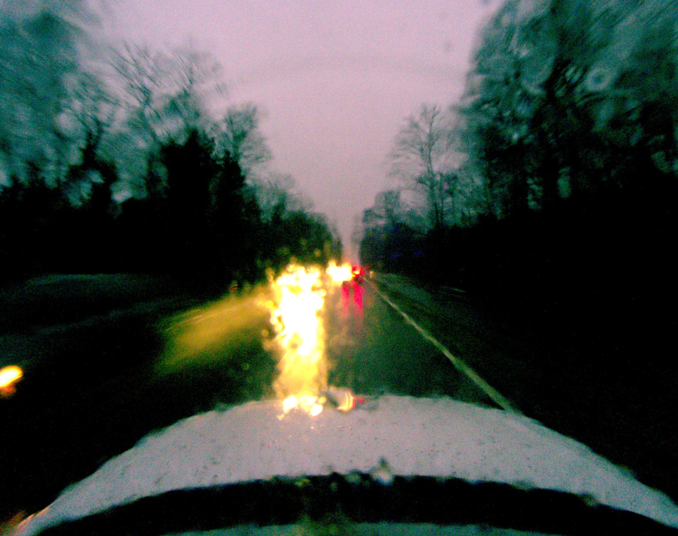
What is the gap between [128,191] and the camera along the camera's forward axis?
78.6 ft

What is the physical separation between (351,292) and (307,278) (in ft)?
16.7

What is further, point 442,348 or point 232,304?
point 232,304

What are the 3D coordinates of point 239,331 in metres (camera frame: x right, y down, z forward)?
(-2.39, 1.52, 8.38)

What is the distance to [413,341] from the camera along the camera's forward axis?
696cm

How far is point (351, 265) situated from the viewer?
28.8 m

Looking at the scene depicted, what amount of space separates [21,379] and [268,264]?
151 feet

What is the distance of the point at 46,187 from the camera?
735 inches

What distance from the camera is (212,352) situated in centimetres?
649

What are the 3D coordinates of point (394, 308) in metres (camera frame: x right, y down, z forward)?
(2.15, 1.53, 13.04)

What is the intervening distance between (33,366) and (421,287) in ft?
79.1

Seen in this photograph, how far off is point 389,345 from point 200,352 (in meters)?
3.55

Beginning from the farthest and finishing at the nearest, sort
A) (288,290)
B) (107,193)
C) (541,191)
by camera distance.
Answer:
(107,193) > (288,290) > (541,191)

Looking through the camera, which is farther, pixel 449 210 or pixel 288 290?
pixel 449 210

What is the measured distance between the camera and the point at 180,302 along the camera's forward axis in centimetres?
602

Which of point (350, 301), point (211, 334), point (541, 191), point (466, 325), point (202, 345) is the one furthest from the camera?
point (350, 301)

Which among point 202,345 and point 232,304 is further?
point 232,304

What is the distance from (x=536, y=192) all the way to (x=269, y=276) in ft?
124

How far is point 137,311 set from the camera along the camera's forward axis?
4.66 m

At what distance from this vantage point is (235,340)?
7.47 meters

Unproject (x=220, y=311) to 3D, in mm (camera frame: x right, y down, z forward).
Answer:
(-4520, 1662, 13380)

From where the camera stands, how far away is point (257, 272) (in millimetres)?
38214

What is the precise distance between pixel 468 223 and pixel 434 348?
1947 cm
